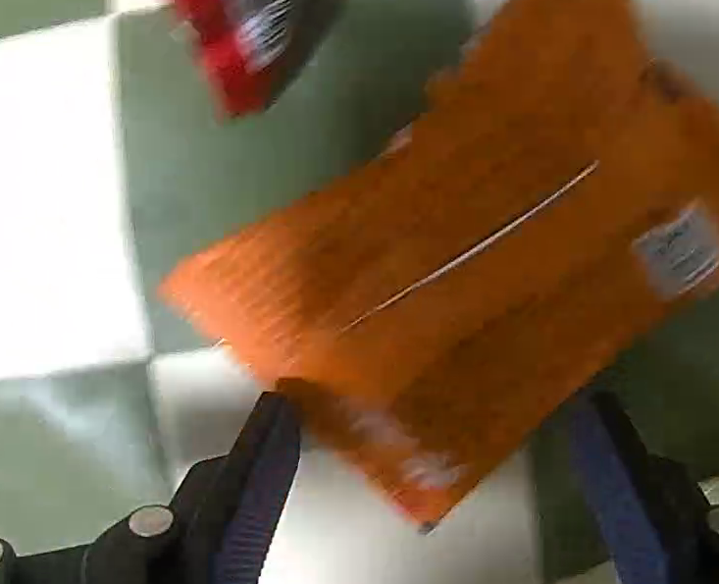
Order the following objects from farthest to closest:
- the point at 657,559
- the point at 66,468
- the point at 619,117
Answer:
1. the point at 66,468
2. the point at 619,117
3. the point at 657,559

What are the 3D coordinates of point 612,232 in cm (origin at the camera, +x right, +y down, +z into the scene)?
(5.0, -1.1, 11.2)

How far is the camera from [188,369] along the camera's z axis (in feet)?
0.409

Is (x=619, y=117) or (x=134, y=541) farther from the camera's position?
(x=619, y=117)

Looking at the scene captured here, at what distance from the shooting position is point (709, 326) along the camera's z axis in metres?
0.118

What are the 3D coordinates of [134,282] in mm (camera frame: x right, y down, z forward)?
(-48, -1, 122)

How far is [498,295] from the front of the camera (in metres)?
0.114

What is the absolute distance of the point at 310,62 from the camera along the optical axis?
4.54 inches

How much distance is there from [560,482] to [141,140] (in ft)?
0.388

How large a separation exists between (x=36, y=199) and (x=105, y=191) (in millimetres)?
18

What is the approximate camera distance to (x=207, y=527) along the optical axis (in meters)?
0.078

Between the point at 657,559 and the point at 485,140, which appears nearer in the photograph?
the point at 657,559

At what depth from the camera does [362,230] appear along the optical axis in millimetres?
115

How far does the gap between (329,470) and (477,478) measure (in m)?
0.033

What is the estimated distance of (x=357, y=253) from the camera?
0.376 ft

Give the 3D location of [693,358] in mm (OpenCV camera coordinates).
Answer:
(74, 16, 120)

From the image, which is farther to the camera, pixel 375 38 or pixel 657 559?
pixel 375 38

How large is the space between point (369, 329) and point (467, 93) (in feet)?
0.163

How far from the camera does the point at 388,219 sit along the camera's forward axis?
0.115 metres

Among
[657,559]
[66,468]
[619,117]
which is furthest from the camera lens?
[66,468]

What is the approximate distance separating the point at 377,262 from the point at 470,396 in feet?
0.101

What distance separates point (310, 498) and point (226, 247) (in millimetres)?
58

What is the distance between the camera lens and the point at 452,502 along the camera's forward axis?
4.71 inches
